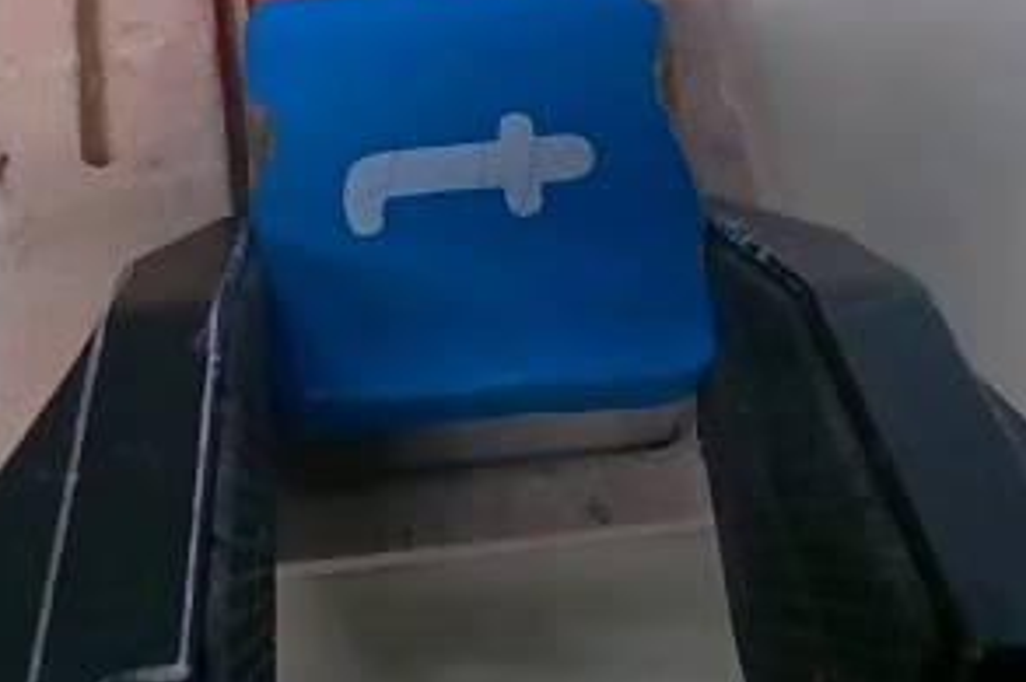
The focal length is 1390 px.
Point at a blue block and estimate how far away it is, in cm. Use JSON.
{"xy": [474, 208], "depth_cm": 9.2}
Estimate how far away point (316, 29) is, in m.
0.10
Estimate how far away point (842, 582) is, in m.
0.07
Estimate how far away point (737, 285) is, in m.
0.09
